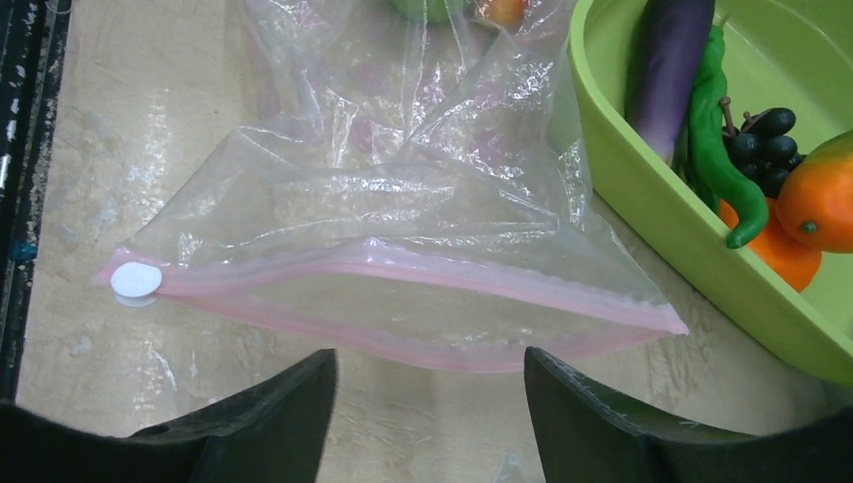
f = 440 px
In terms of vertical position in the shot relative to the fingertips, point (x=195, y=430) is further down.
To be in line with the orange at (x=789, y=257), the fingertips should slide 22.3 centimetres right.
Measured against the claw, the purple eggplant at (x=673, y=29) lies right.
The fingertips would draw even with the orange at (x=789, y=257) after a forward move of 10.7 centimetres.
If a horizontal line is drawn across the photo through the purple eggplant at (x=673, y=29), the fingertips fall below it.
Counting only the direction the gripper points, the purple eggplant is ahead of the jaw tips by 25.5 centimetres.
